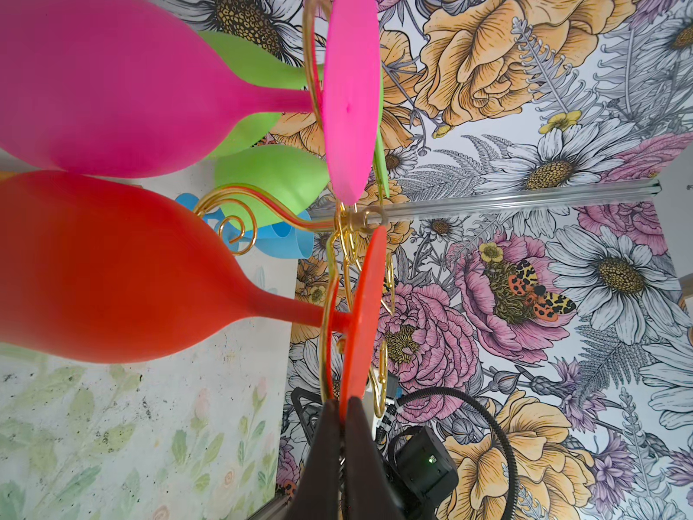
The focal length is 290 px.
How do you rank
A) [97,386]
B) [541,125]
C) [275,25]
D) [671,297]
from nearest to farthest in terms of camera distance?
1. [97,386]
2. [275,25]
3. [541,125]
4. [671,297]

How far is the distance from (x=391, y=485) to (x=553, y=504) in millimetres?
480

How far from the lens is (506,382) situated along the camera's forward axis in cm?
72.1

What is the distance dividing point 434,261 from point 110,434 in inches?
29.85

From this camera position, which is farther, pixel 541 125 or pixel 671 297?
pixel 671 297

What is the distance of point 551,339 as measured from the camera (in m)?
0.723

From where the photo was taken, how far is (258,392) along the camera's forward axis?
0.654 meters

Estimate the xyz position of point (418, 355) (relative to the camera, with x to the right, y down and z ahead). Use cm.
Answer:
(19.0, 23.7, 78.9)

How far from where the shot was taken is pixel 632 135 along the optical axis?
2.028 feet

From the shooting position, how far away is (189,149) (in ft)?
0.406

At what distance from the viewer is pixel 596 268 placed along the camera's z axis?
74.0cm

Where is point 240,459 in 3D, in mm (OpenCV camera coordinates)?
(-209, 365, 585)

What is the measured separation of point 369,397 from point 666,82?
708 millimetres

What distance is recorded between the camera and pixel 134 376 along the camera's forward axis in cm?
38.1

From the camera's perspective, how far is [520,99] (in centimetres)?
54.8

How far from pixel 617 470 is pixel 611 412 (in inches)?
3.97

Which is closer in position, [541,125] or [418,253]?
[541,125]
